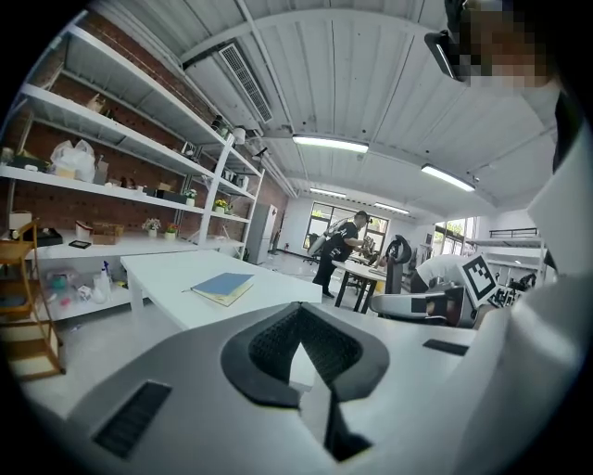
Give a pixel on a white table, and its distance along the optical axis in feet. (177, 301), 1.0 feet
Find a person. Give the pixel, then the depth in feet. (338, 246), 6.7 feet
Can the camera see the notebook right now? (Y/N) Y.
